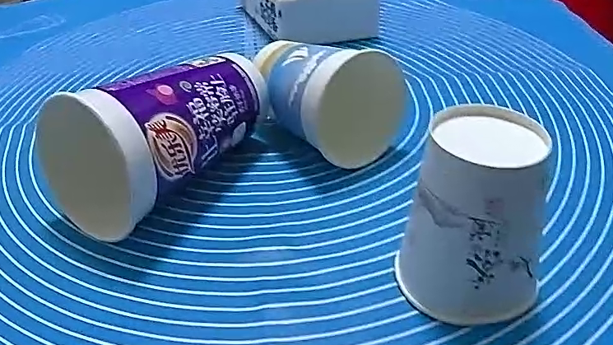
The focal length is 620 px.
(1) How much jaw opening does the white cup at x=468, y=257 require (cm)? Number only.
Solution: 5.7
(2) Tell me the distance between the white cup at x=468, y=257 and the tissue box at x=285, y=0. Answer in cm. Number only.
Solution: 30.7
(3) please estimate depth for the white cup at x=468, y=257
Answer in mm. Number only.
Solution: 247
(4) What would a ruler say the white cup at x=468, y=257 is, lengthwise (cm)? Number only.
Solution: 9.6
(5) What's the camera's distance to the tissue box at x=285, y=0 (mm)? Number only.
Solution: 468
